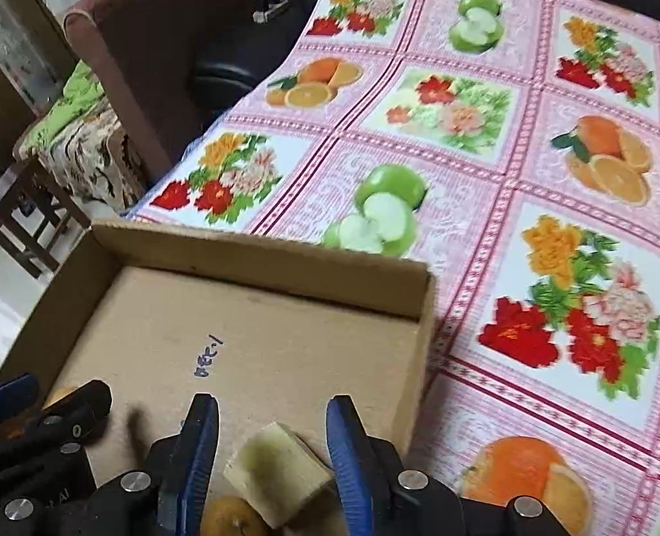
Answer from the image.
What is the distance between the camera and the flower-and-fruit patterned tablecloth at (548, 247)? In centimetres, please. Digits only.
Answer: 19.0
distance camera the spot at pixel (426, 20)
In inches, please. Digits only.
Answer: 12.4
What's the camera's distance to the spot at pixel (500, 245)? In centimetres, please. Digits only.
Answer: 19.7
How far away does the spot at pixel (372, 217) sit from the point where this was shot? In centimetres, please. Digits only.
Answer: 22.4
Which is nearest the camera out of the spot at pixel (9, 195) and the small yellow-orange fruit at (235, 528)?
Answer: small yellow-orange fruit at (235, 528)
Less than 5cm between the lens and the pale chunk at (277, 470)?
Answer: no
